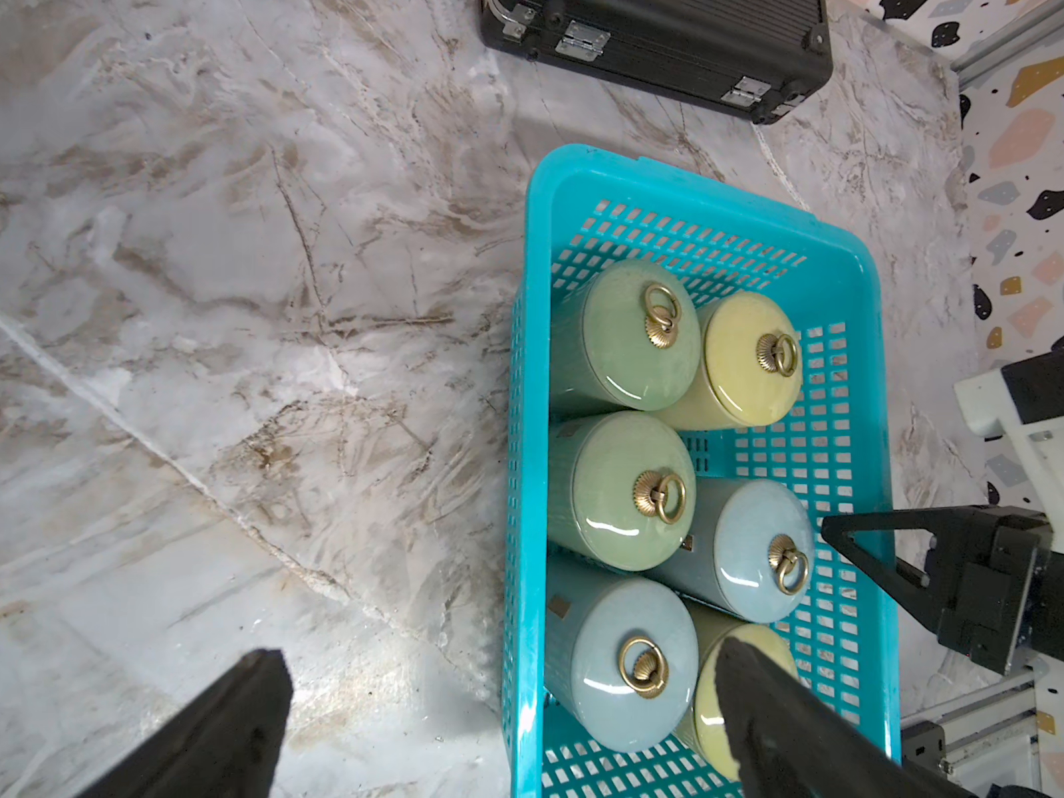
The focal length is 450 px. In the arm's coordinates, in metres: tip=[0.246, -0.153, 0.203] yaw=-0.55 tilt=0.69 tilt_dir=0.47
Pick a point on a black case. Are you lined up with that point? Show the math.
Black case: pixel (734, 56)
Going straight down, the gripper lands at: (378, 536)
Gap right in the picture: about 0.241 m
Gap up in the picture: about 0.324 m
Picture right, in the arm's axes = (cos(yaw), sin(yaw)) = (cos(-0.55), sin(-0.55)) = (0.853, -0.523)
Picture up, in the arm's axes = (-sin(yaw), cos(yaw)) = (0.523, 0.853)
Move = gap right * picture right + gap up * picture up = 0.241 * (0.853, -0.523) + 0.324 * (0.523, 0.853) = (0.375, 0.150) m
Target = tip + move = (0.246, -0.153) + (0.375, 0.150) = (0.621, -0.003) m
Distance to move = sqrt(0.375^2 + 0.150^2) = 0.404 m
Lined up (within 0.02 m)? 0.404 >= 0.02, so no
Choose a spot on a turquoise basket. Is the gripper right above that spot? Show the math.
Turquoise basket: pixel (610, 206)
Going straight down, the gripper lands at: (378, 536)
Gap right in the picture: about 0.104 m
Gap up in the picture: about 0.168 m
Picture right, in the arm's axes = (cos(yaw), sin(yaw)) = (cos(-0.55), sin(-0.55)) = (0.853, -0.523)
Picture up, in the arm's axes = (-sin(yaw), cos(yaw)) = (0.523, 0.853)
Move = gap right * picture right + gap up * picture up = 0.104 * (0.853, -0.523) + 0.168 * (0.523, 0.853) = (0.177, 0.089) m
Target = tip + move = (0.246, -0.153) + (0.177, 0.089) = (0.423, -0.064) m
Distance to move = sqrt(0.177^2 + 0.089^2) = 0.198 m
Lined up (within 0.02 m)? 0.198 >= 0.02, so no
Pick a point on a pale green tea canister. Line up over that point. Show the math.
Pale green tea canister: pixel (624, 325)
Going straight down, the gripper lands at: (378, 536)
Gap right in the picture: about 0.109 m
Gap up in the picture: about 0.108 m
Picture right, in the arm's axes = (cos(yaw), sin(yaw)) = (cos(-0.55), sin(-0.55)) = (0.853, -0.523)
Picture up, in the arm's axes = (-sin(yaw), cos(yaw)) = (0.523, 0.853)
Move = gap right * picture right + gap up * picture up = 0.109 * (0.853, -0.523) + 0.108 * (0.523, 0.853) = (0.149, 0.035) m
Target = tip + move = (0.246, -0.153) + (0.149, 0.035) = (0.395, -0.118) m
Distance to move = sqrt(0.149^2 + 0.035^2) = 0.153 m
Lined up before moving (within 0.02 m)? 0.153 >= 0.02, so no
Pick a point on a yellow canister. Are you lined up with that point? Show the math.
Yellow canister: pixel (747, 384)
Going straight down, the gripper lands at: (378, 536)
Gap right in the picture: about 0.198 m
Gap up in the picture: about 0.084 m
Picture right, in the arm's axes = (cos(yaw), sin(yaw)) = (cos(-0.55), sin(-0.55)) = (0.853, -0.523)
Picture up, in the arm's axes = (-sin(yaw), cos(yaw)) = (0.523, 0.853)
Move = gap right * picture right + gap up * picture up = 0.198 * (0.853, -0.523) + 0.084 * (0.523, 0.853) = (0.213, -0.032) m
Target = tip + move = (0.246, -0.153) + (0.213, -0.032) = (0.459, -0.185) m
Distance to move = sqrt(0.213^2 + (-0.032)^2) = 0.215 m
Lined up (within 0.02 m)? 0.215 >= 0.02, so no
